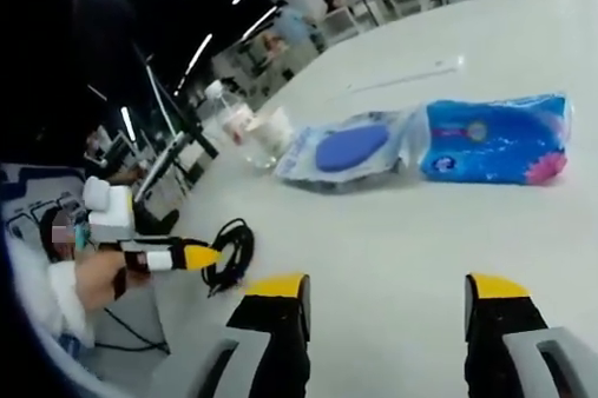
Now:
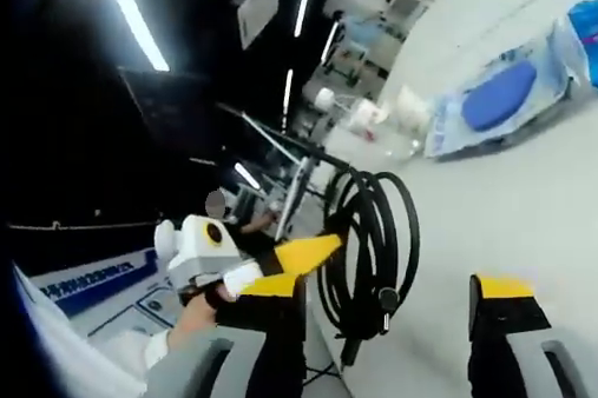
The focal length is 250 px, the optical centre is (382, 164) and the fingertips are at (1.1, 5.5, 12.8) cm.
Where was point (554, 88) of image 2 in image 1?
[387, 160]
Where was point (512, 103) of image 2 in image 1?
[355, 157]
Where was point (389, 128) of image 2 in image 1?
[255, 139]
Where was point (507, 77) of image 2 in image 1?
[364, 133]
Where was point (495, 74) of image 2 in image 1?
[357, 127]
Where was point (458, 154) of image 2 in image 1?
[298, 183]
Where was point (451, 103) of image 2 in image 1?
[312, 136]
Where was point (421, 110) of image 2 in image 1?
[287, 132]
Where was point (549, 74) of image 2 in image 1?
[392, 146]
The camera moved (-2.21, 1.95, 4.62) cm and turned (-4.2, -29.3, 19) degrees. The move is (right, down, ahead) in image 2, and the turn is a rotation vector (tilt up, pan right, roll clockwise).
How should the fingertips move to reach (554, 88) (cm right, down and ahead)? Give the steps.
In image 1: (387, 160)
Lens distortion: too large to triangulate
Depth ≈ 16.0 cm
Right of the camera ≈ 14.0 cm
Down from the camera ≈ -6.2 cm
Offset = (right, down, depth) − fingertips = (14.0, -6.2, 16.0) − (1.1, 5.5, 12.8) = (12.9, -11.7, 3.2) cm
Between the fingers? no
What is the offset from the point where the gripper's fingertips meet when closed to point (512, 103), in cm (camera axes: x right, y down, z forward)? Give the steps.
In image 1: (355, 157)
Lens distortion: too large to triangulate
Depth ≈ 21.1 cm
Right of the camera ≈ 12.5 cm
Down from the camera ≈ -5.9 cm
Offset = (right, down, depth) − fingertips = (12.5, -5.9, 21.1) − (1.1, 5.5, 12.8) = (11.4, -11.4, 8.3) cm
Between the fingers? no
